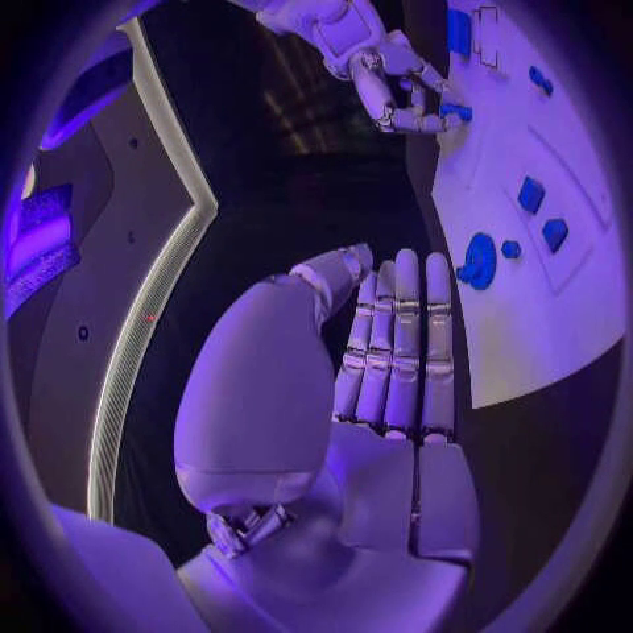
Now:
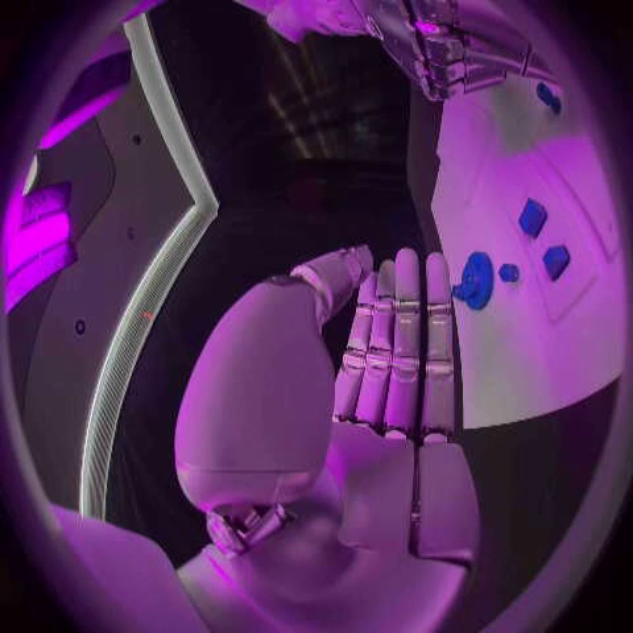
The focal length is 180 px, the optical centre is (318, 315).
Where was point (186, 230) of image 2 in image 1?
[186, 231]
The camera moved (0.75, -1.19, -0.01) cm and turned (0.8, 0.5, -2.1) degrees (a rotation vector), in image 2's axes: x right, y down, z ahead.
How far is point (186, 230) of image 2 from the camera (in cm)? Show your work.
In image 1: (186, 231)
Lens distortion: too large to triangulate
Estimated depth ~ 115.7 cm
